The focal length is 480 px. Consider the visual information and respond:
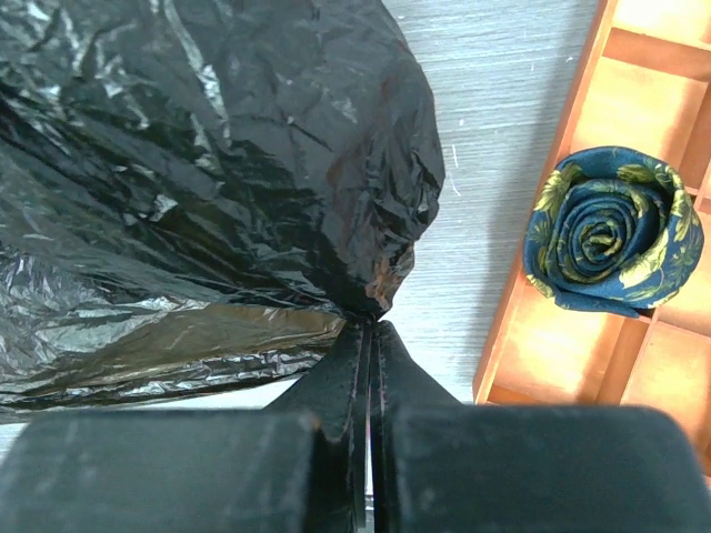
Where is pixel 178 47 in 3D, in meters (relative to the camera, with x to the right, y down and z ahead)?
(-0.030, -0.037, 0.083)

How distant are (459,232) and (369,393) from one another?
0.285 meters

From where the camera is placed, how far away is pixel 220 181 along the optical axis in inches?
3.69

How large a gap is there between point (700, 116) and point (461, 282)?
0.198 meters

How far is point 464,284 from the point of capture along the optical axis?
361mm

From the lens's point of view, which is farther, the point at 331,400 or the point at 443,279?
the point at 443,279

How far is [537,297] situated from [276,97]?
0.301m

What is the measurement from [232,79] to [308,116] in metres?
0.015

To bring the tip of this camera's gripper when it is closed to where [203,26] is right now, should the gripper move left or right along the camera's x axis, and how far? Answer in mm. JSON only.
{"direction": "left", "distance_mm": 31}

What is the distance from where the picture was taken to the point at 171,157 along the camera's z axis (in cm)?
8.9

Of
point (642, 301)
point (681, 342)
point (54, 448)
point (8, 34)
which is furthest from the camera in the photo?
point (681, 342)

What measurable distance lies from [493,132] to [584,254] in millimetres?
112

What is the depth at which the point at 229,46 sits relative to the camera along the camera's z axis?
86 mm

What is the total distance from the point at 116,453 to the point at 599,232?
0.321 meters

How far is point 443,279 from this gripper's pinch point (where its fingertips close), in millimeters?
224

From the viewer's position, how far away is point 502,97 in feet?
1.139

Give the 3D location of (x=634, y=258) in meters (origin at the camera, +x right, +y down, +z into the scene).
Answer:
(0.157, -0.005, 0.260)

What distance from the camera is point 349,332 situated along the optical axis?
0.130 m

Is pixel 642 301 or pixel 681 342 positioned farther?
pixel 681 342

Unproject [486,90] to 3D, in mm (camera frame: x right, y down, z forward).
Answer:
(96, -130, 350)

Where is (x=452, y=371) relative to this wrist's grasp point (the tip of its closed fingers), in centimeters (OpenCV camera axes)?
(7.0, 6.1, 21.8)

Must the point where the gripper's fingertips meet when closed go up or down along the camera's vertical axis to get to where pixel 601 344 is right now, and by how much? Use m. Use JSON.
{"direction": "down", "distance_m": 0.037}

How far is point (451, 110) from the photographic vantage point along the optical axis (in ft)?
1.166

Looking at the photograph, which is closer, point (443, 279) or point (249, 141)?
point (249, 141)

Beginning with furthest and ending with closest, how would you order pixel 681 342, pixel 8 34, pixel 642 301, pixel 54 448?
pixel 681 342
pixel 642 301
pixel 8 34
pixel 54 448

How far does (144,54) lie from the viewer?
81mm

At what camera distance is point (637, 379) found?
0.336 meters
